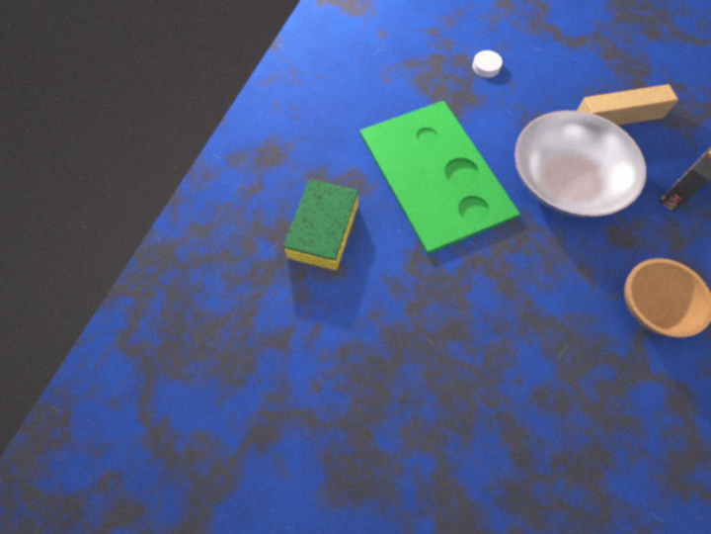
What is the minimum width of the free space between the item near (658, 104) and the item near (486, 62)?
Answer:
12.5 cm
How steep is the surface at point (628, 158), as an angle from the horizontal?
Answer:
58°
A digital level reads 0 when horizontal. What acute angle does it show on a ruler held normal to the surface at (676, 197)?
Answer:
0°
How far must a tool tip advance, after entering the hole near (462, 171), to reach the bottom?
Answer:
0.7 cm
